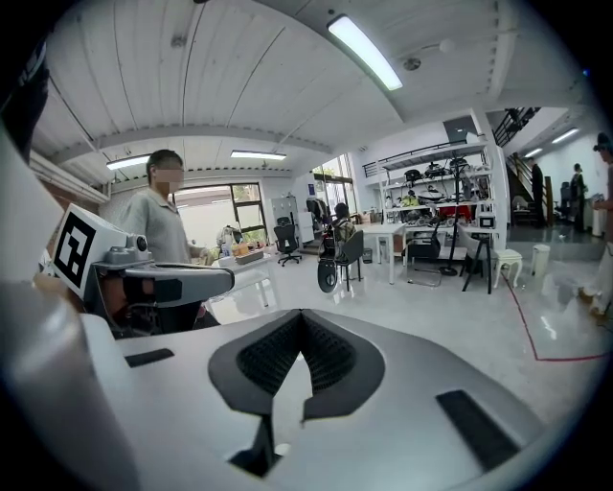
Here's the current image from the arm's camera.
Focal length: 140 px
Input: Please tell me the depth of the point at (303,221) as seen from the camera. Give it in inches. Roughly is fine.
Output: 194
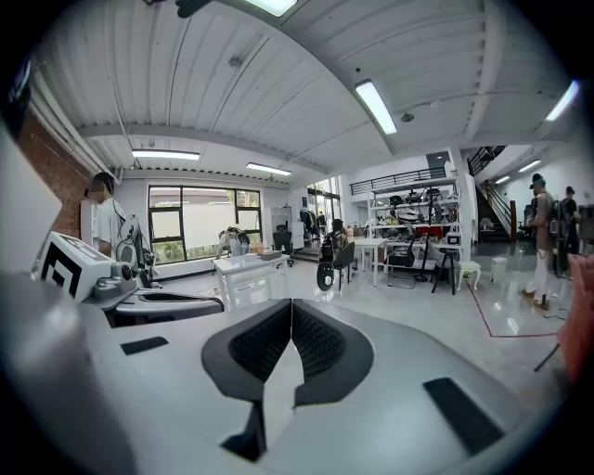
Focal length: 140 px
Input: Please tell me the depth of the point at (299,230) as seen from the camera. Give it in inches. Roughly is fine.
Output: 214
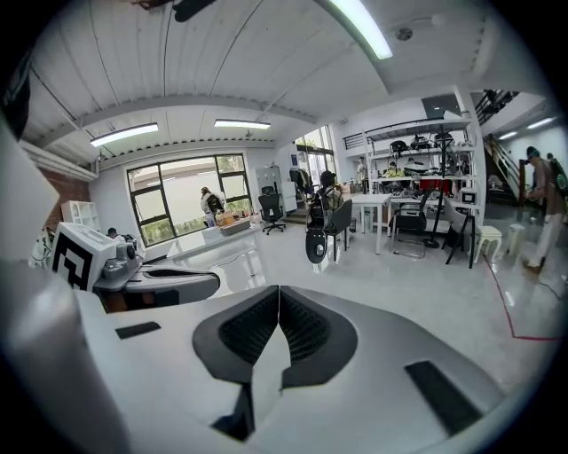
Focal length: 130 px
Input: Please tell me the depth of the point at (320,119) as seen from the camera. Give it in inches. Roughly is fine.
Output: 119
